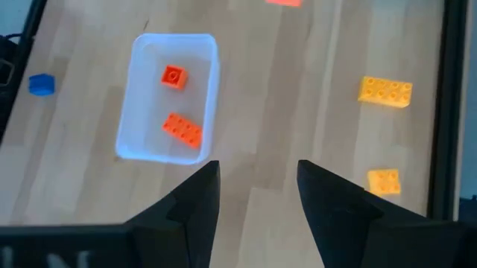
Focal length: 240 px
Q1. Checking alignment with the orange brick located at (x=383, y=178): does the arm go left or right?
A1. Right for the orange brick located at (x=383, y=178).

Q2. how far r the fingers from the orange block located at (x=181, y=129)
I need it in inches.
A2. The fingertips are 11.4 in from the orange block located at (x=181, y=129).

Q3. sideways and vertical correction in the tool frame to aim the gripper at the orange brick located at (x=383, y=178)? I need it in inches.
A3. To line the gripper up with the orange brick located at (x=383, y=178) in its own frame, it should move 7.2 in right and 4.5 in down.

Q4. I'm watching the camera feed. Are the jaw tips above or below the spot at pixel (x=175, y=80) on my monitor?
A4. The jaw tips appear below the spot at pixel (x=175, y=80) in the photo.

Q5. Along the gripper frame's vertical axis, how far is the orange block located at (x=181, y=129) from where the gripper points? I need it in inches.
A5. In the tool frame, the vertical correction needed to align with the orange block located at (x=181, y=129) is 2.8 in down.

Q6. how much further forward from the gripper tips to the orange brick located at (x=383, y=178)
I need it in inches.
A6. About 7.4 in.

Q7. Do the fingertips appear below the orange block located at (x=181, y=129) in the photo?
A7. Yes.

